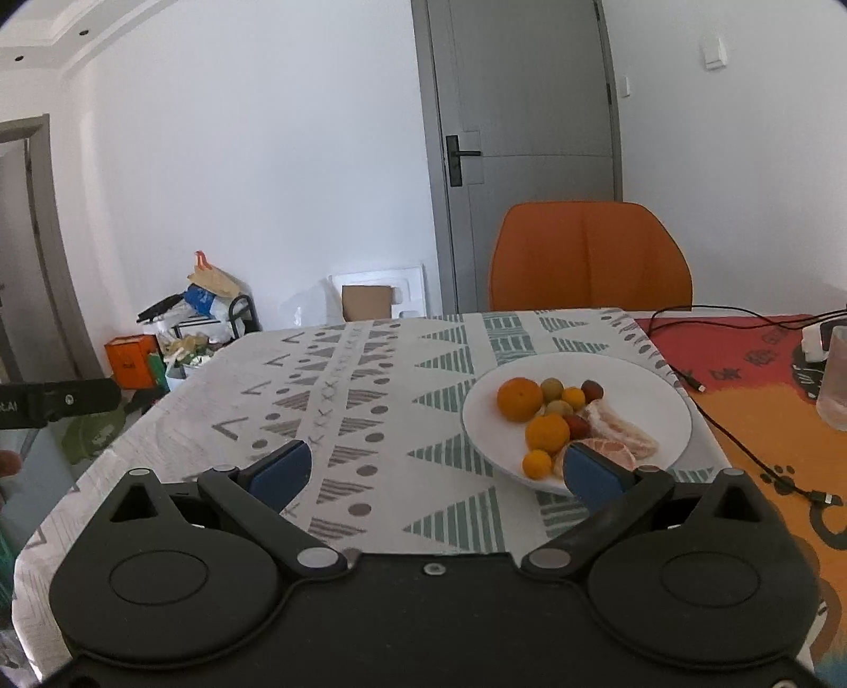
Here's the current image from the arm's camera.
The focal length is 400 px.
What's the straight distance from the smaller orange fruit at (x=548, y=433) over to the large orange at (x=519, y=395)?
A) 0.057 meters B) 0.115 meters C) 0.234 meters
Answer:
A)
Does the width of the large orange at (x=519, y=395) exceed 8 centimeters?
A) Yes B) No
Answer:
B)
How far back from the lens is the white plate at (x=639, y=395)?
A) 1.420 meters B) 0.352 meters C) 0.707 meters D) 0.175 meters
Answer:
B)
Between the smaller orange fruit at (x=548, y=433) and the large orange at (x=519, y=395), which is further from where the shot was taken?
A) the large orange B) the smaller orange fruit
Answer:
A)
